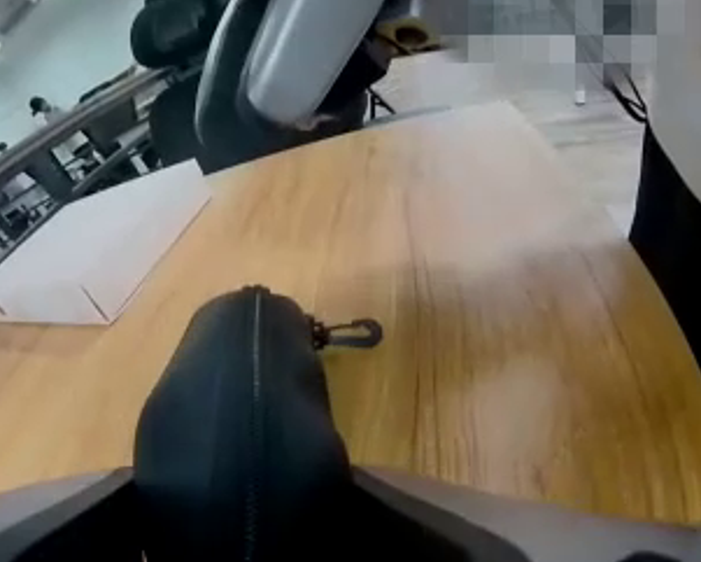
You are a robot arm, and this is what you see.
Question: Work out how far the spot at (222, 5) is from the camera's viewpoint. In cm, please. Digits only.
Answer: 54.4

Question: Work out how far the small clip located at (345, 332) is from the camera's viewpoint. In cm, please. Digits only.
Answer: 21.3

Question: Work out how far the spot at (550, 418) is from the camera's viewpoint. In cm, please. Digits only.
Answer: 15.1

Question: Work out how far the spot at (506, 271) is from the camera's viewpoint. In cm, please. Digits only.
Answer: 22.3

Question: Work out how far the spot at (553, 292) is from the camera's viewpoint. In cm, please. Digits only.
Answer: 20.2

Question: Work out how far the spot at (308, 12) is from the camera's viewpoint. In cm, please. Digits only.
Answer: 10.1

